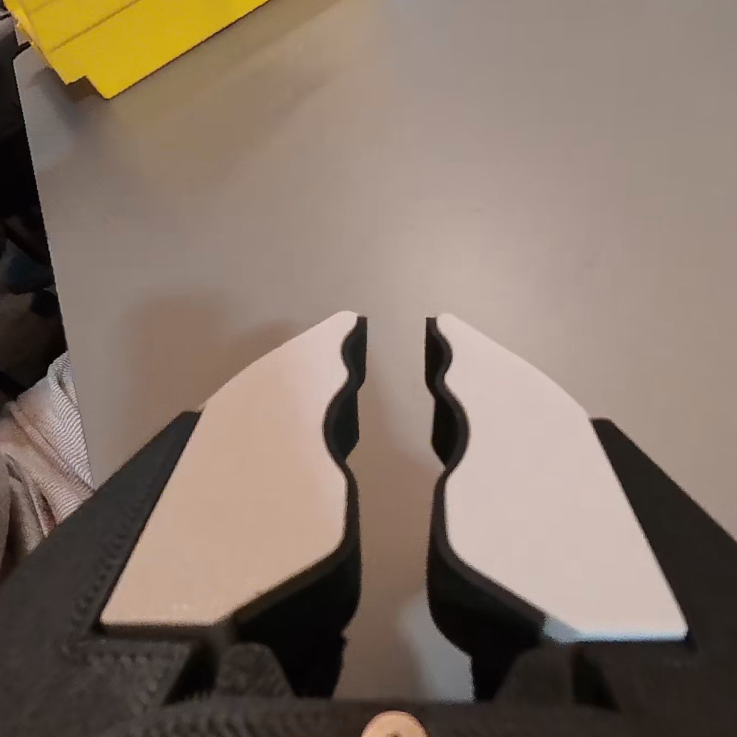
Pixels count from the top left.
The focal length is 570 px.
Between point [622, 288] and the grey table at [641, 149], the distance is 8 cm.
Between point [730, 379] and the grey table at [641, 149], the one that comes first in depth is point [730, 379].
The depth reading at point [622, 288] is 21 cm.
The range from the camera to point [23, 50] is 70 cm.
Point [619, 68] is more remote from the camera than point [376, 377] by 6 cm.
